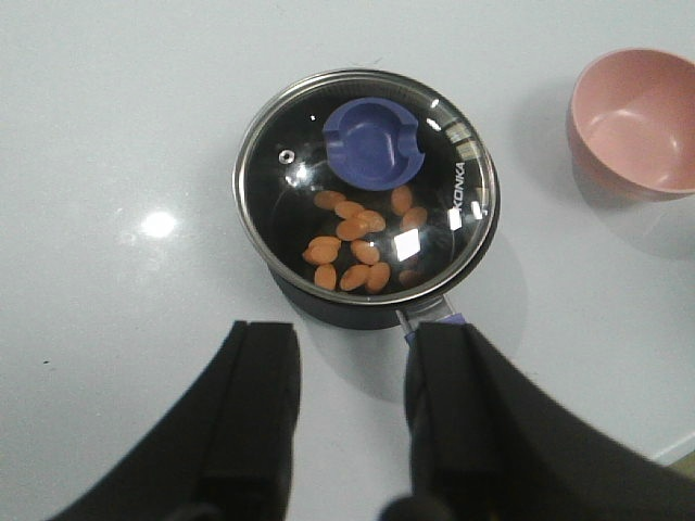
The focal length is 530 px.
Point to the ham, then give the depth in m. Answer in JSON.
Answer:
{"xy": [368, 253], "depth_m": 0.360}

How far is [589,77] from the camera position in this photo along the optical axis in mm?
451

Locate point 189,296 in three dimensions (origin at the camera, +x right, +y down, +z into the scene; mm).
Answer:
(-122, 45, 414)

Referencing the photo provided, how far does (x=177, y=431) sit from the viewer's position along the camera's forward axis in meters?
0.087

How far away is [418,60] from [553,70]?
0.426ft

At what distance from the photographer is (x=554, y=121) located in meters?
0.494

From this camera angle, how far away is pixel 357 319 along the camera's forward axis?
380 millimetres

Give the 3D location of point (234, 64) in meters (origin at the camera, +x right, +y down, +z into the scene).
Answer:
(-0.107, -0.163, 0.504)

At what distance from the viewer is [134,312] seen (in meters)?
0.408

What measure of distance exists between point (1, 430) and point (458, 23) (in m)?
0.520

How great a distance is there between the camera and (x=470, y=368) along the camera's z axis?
0.356 ft

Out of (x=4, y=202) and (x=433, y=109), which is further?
(x=4, y=202)

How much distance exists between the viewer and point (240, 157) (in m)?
0.353

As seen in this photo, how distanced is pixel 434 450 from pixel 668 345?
0.399 meters

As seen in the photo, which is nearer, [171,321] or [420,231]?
[420,231]

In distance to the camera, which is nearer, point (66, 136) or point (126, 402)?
point (126, 402)

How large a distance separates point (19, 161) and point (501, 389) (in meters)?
0.480

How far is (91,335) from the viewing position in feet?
1.313
